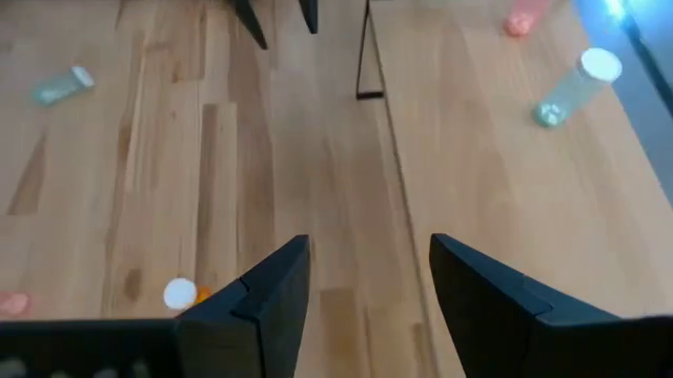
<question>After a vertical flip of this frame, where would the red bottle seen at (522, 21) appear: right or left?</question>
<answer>Right</answer>
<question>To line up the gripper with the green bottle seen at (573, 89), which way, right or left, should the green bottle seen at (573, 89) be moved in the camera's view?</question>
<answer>Left</answer>
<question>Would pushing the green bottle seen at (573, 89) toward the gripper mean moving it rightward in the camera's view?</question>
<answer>No</answer>
